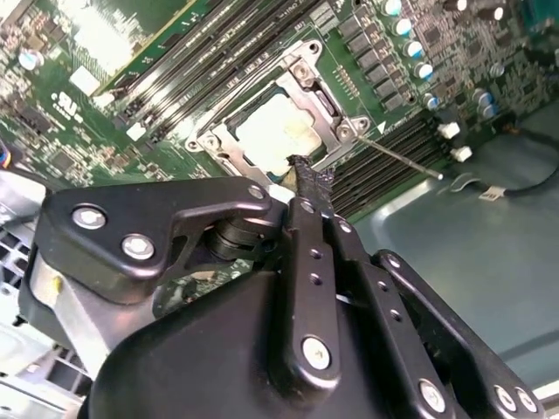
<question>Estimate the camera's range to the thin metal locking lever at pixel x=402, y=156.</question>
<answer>around 23.0 centimetres</answer>
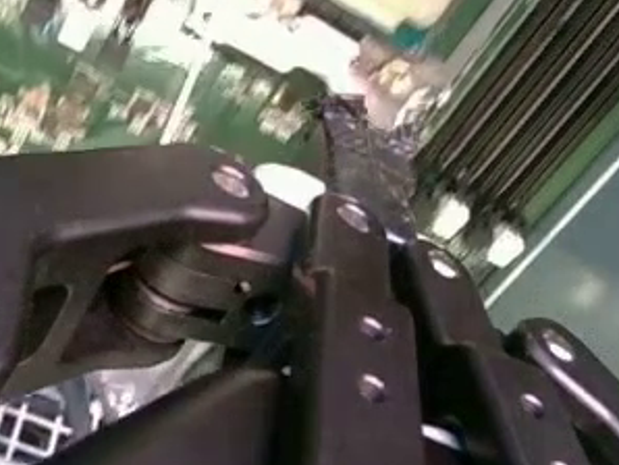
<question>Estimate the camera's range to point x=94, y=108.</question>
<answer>around 23.1 centimetres</answer>
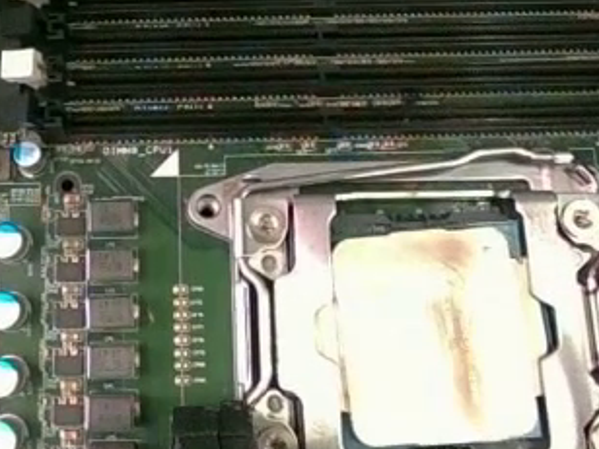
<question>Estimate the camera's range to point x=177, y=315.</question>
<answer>around 17.1 centimetres</answer>
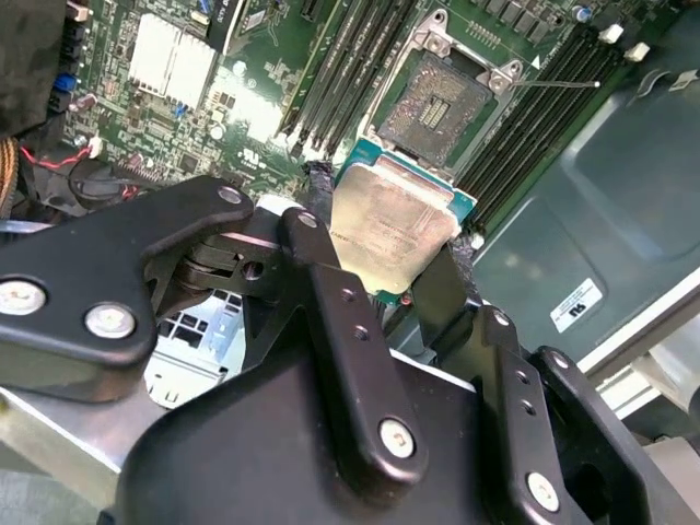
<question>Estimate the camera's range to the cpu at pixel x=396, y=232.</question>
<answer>around 14.5 centimetres</answer>
